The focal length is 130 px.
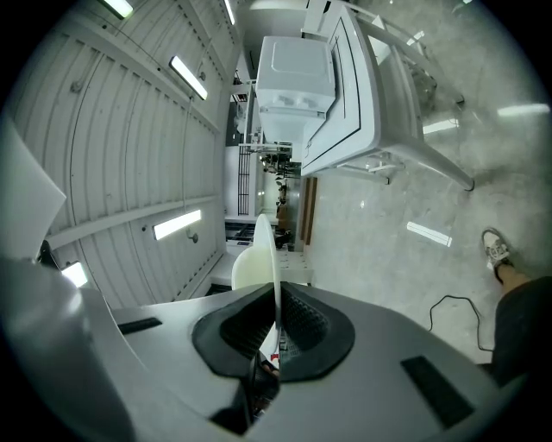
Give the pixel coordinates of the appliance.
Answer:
[293,73]

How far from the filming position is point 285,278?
3470 mm

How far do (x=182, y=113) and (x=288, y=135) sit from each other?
8.780 ft

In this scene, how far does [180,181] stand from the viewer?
84.21 inches

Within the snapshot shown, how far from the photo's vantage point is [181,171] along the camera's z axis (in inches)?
83.47

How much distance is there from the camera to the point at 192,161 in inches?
94.59

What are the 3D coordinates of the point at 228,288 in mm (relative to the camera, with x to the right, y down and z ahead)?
(-1471, 1998, 3351)

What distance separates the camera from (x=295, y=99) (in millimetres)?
293

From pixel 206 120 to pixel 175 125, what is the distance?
3.052 ft

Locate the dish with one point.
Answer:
[266,250]

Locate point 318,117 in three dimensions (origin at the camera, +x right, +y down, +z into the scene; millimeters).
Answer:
(128, -331, 349)

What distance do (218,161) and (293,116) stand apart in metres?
3.850

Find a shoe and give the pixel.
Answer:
(496, 249)

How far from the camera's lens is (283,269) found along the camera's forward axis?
3.444 meters

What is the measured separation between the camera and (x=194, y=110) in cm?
184.2

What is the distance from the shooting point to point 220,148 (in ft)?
10.929

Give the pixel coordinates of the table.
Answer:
(355, 111)
